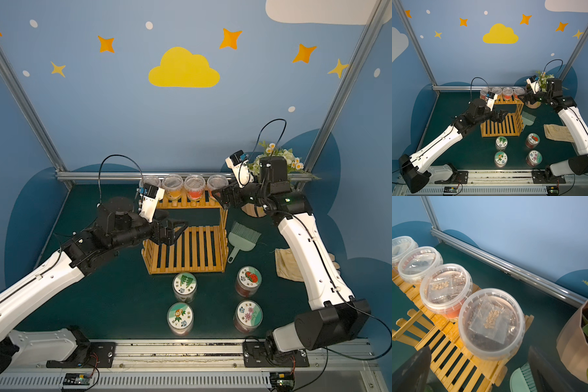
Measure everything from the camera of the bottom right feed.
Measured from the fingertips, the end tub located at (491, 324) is 0.032 m away.
